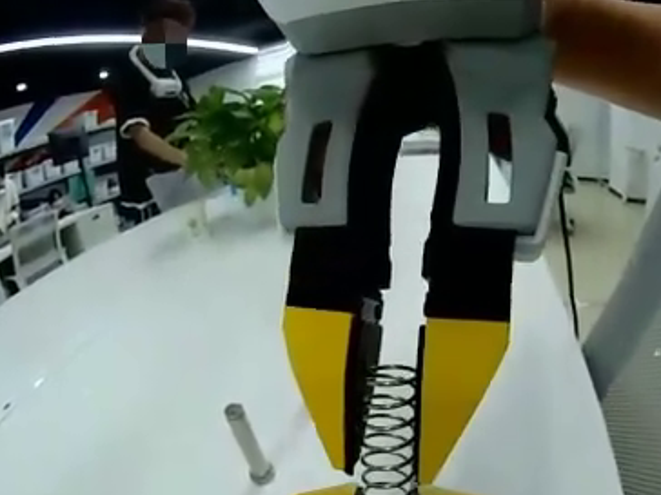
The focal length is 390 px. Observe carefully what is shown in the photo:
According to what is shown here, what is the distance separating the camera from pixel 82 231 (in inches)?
103.49

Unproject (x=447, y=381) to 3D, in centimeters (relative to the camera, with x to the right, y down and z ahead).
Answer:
(2.8, 3.2, 8.5)

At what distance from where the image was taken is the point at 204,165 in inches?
31.01

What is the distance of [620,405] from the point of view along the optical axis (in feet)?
0.708

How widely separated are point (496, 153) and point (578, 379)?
9.29 inches

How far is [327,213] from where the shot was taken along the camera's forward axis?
4.24 inches

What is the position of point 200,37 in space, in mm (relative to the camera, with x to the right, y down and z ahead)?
(-1850, -2880, 4457)

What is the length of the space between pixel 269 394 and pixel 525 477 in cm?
20.1

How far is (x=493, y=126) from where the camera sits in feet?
0.309

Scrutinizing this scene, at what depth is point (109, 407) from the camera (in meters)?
0.299

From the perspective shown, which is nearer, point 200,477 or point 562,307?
point 200,477

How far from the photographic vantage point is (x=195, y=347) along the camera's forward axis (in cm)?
38.2

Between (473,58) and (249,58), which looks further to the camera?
(249,58)

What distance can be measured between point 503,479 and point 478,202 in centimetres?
17.4

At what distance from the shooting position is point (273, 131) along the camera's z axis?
0.757 metres

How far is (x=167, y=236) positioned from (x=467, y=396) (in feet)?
3.168

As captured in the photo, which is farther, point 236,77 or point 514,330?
point 236,77
